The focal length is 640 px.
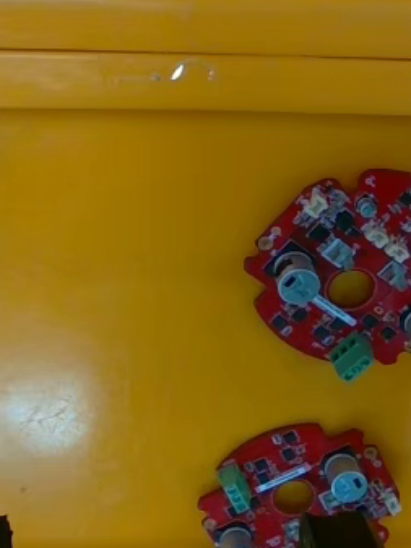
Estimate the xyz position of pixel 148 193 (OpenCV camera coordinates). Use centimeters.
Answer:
(-2.2, -3.1, 24.6)

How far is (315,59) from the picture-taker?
0.560ft

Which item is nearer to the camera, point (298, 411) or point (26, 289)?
point (26, 289)

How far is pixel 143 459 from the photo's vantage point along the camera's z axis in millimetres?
303

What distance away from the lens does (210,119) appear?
0.236 meters

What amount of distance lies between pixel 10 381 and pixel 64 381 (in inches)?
0.92

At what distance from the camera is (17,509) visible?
0.309 metres

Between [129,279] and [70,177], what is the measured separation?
0.049 metres

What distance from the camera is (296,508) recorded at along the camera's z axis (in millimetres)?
321

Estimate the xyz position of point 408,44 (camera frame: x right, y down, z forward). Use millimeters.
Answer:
(55, -62, 172)

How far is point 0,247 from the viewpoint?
24.9 centimetres

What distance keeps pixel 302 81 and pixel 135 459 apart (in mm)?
200

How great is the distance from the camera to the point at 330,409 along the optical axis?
30.2 cm

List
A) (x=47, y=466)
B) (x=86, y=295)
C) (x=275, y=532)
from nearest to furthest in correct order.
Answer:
(x=86, y=295)
(x=47, y=466)
(x=275, y=532)

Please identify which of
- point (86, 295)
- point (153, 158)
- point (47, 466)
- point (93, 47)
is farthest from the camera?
point (47, 466)

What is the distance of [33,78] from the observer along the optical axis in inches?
6.45

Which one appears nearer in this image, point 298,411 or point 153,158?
point 153,158

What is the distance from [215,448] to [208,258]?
98mm

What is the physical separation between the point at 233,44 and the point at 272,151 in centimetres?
8.1

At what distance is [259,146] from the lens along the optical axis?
0.243m

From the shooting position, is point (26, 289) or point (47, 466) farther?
point (47, 466)

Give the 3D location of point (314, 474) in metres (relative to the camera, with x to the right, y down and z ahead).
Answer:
(0.051, 0.094, 0.310)

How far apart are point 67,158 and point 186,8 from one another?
92 millimetres
